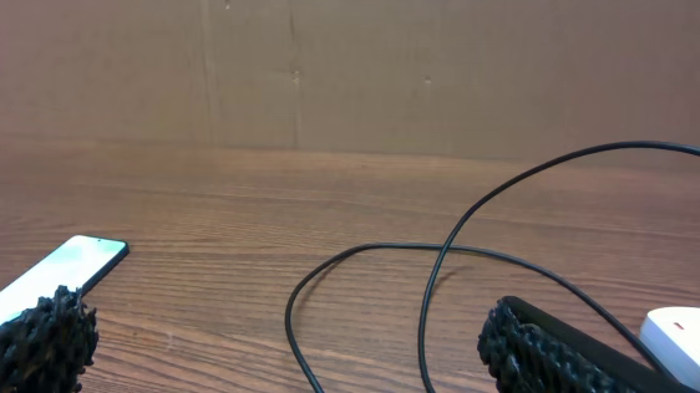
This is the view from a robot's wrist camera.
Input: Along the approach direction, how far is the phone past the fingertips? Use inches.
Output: 10.0 inches
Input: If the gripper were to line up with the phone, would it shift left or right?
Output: left
